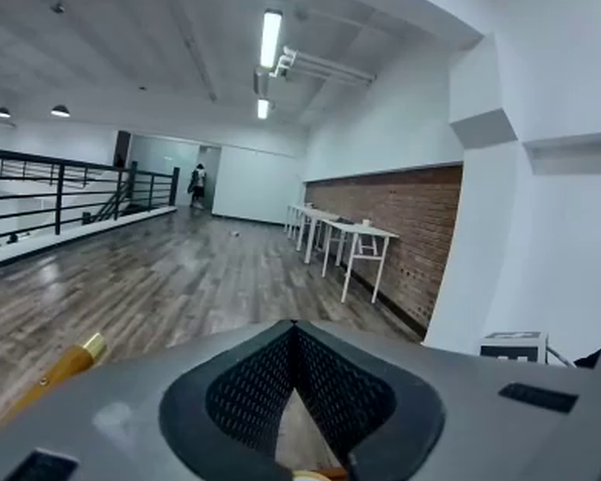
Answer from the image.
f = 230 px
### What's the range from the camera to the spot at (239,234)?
It's 4.730 m away.

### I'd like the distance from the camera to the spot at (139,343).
Around 1.174 m.

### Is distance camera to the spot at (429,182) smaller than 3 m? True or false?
True.

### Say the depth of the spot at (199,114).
4.938 m from the camera.

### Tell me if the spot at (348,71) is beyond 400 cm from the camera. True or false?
False.

